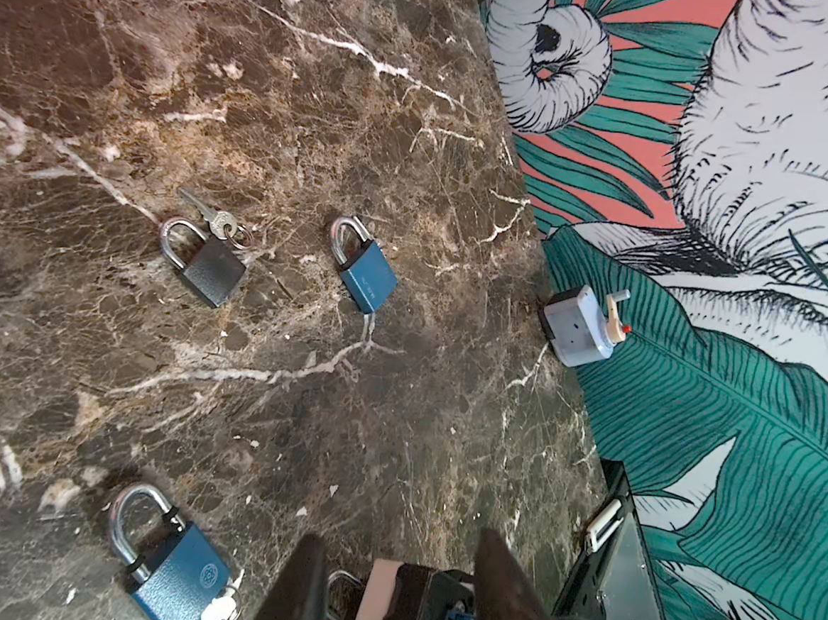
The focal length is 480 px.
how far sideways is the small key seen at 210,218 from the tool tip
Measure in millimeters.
Approximately 109 millimeters to the left.
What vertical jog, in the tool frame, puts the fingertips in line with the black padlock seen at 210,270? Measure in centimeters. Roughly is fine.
Move the gripper 3 centimeters down.
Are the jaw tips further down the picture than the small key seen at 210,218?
Yes.
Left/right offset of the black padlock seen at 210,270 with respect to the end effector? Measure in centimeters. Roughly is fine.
Something like 10 centimeters to the left.
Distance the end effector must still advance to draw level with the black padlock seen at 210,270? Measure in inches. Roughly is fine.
The black padlock seen at 210,270 is 7 inches ahead.
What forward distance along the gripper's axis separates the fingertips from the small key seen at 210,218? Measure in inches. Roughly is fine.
Approximately 9 inches.
